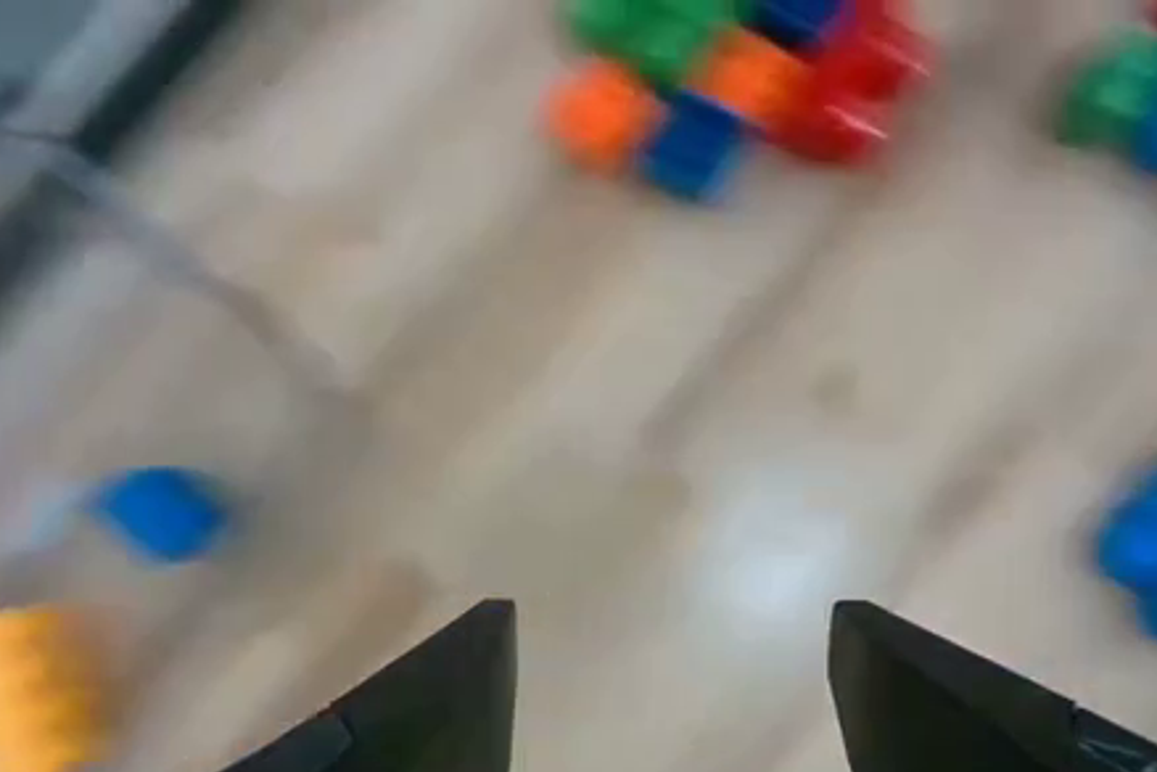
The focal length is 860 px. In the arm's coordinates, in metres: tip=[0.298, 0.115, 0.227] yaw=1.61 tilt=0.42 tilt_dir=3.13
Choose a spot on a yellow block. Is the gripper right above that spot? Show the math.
Yellow block: pixel (14, 694)
Going straight down, the gripper lands at: (614, 574)
Offset right in the picture ≈ -0.217 m
Offset up in the picture ≈ -0.043 m
Picture right, in the arm's axes = (cos(yaw), sin(yaw)) = (cos(1.61), sin(1.61)) = (-0.039, 0.999)
Picture up, in the arm's axes = (-sin(yaw), cos(yaw)) = (-0.999, -0.039)
Move = offset right * picture right + offset up * picture up = -0.217 * (-0.039, 0.999) + (-0.043) * (-0.999, -0.039) = (0.051, -0.215) m
New position = tip + move = (0.298, 0.115) + (0.051, -0.215) = (0.349, -0.100) m
Distance to move = sqrt(0.051^2 + (-0.215)^2) = 0.221 m
Lined up (within 0.02 m)? 0.221 >= 0.02, so no
